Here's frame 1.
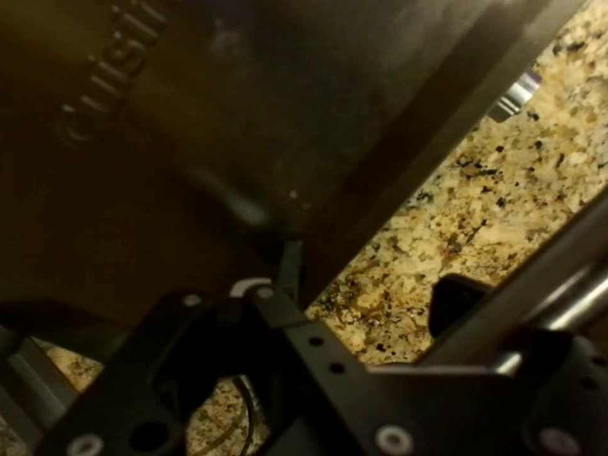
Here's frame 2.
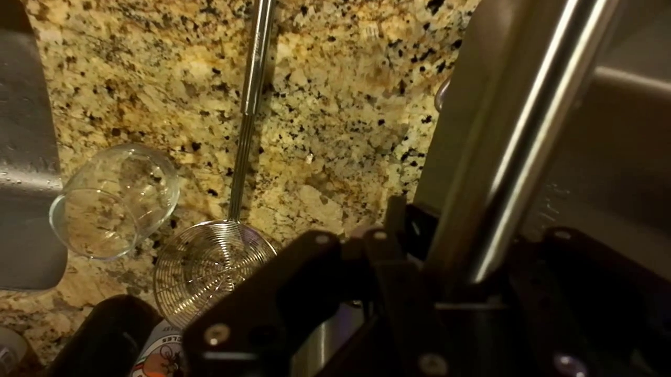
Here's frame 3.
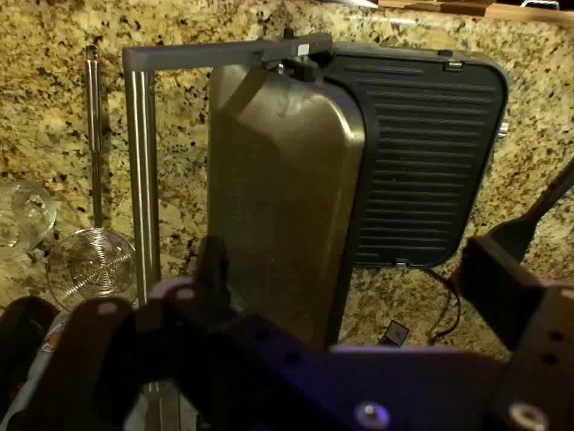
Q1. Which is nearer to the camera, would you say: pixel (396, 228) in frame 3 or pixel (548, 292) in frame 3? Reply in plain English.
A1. Between pixel (396, 228) in frame 3 and pixel (548, 292) in frame 3, the lens is nearest to pixel (548, 292) in frame 3.

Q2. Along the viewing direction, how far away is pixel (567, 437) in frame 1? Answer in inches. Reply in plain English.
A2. The range from the camera to pixel (567, 437) in frame 1 is 3 inches.

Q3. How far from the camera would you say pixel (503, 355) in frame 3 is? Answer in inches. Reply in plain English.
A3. Seen from the camera, pixel (503, 355) in frame 3 lies at a depth of 36 inches.

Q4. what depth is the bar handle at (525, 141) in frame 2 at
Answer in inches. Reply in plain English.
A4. Looking through the camera, the bar handle at (525, 141) in frame 2 is about 3 inches away.

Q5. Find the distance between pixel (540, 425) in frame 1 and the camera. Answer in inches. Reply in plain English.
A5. Measured from the camera, pixel (540, 425) in frame 1 is 3 inches away.

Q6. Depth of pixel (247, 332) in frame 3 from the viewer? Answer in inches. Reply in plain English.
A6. Relative to the camera, pixel (247, 332) in frame 3 sits at a depth of 4 inches.

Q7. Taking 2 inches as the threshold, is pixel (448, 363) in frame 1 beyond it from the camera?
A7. Yes

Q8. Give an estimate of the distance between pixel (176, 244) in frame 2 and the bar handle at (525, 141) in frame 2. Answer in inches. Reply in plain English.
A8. Going straight from pixel (176, 244) in frame 2 to the bar handle at (525, 141) in frame 2 covers 17 inches.

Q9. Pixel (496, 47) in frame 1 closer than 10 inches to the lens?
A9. Yes

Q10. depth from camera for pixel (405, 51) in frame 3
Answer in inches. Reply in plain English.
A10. Looking through the camera, pixel (405, 51) in frame 3 is about 21 inches away.

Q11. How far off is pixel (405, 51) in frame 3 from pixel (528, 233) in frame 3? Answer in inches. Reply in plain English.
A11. Pixel (405, 51) in frame 3 lies at a distance from pixel (528, 233) in frame 3 of about 17 inches.

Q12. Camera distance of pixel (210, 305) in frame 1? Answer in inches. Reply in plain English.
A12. The distance between the lens and pixel (210, 305) in frame 1 is 5 inches.

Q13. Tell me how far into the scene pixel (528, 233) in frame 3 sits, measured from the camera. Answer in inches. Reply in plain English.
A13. From the lens, pixel (528, 233) in frame 3 is about 30 inches away.

